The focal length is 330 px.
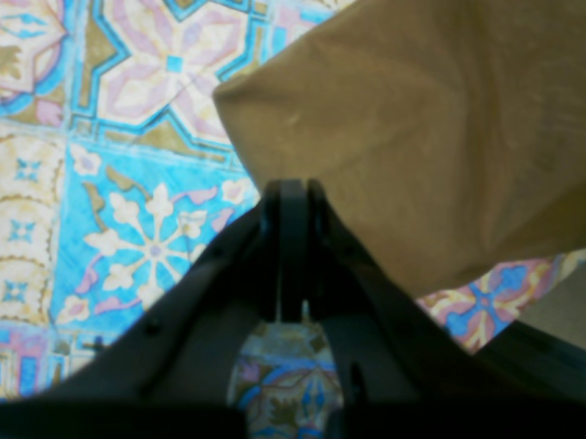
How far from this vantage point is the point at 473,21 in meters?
0.17

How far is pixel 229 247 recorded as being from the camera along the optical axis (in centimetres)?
8.9

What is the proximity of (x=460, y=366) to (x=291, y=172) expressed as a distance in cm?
11.9

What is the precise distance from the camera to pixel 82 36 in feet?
0.50

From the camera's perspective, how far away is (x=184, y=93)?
0.16m

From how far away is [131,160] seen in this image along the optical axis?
0.16 meters

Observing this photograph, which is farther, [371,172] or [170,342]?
[371,172]

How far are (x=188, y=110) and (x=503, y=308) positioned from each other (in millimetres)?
201

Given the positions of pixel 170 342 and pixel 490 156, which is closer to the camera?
pixel 170 342

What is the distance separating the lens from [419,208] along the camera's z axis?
168 millimetres

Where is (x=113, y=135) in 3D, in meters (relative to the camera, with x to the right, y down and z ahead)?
(-0.085, -0.040, 0.158)

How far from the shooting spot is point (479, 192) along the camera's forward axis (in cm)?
17.1

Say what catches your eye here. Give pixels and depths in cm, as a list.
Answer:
- tan t-shirt (447,135): 16.8 cm

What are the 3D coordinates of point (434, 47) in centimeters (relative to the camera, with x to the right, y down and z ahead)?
(7.0, -8.6, 16.4)

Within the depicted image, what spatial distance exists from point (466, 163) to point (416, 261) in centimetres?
5.7

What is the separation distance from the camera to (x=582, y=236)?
176mm

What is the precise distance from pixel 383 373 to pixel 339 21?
164 millimetres

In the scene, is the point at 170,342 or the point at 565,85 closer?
the point at 170,342
